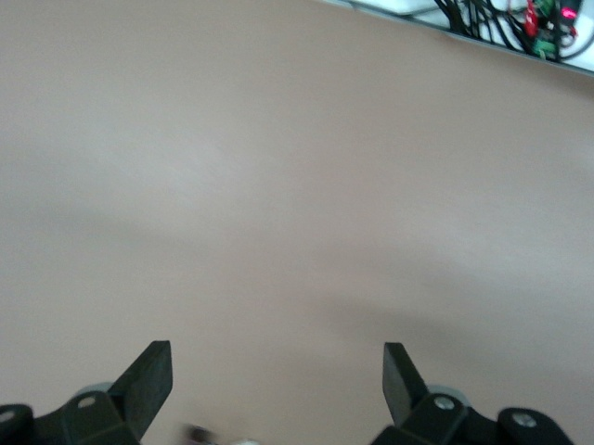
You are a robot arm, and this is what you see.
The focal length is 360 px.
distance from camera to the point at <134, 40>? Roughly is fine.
457mm
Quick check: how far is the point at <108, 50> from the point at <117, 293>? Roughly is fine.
315mm
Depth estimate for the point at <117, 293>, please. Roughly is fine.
472mm
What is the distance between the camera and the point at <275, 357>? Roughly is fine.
469mm
